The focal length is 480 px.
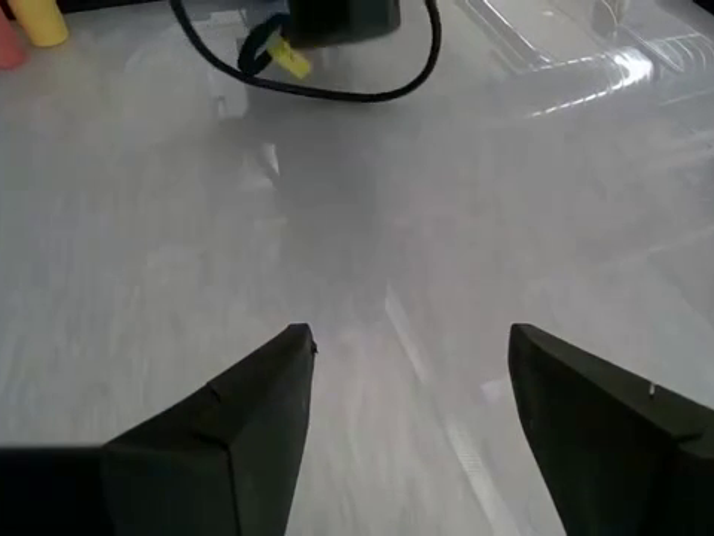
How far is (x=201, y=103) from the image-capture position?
1.105 feet

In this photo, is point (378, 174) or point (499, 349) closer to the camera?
point (499, 349)

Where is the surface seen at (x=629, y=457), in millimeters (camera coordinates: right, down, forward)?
(37, 26, 64)

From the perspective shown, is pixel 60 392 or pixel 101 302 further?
pixel 101 302

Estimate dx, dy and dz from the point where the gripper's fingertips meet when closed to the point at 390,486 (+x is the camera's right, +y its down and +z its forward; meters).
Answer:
(0.003, 0.072, 0.089)

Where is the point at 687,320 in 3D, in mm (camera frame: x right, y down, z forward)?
(173, 27, 247)

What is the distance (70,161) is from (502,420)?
0.956ft

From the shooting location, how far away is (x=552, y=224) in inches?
11.13

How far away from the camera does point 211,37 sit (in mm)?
384

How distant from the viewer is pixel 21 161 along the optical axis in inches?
11.74

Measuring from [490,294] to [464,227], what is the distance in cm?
4.6

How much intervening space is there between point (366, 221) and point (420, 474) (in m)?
0.14

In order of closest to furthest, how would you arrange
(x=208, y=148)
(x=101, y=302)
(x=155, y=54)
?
(x=101, y=302)
(x=208, y=148)
(x=155, y=54)

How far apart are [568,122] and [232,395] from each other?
0.34 meters

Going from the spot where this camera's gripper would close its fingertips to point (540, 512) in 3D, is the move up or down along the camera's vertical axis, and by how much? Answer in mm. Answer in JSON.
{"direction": "down", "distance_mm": 81}

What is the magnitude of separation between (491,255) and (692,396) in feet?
0.38

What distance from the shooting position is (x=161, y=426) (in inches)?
2.42

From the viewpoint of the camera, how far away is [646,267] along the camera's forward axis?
10.50 inches

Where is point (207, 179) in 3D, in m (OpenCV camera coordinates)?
(-0.091, -0.054, 0.294)

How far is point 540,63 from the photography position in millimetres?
379

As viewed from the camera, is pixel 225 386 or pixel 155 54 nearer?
pixel 225 386

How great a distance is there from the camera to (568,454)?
0.08 metres

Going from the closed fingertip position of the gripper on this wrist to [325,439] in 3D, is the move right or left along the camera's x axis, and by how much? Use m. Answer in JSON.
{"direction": "left", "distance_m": 0.025}

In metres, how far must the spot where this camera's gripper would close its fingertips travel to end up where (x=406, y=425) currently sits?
0.12

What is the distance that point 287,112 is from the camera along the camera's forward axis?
33.4 centimetres

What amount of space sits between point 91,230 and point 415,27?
0.987ft

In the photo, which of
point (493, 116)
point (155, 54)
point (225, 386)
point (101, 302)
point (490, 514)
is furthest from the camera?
point (155, 54)
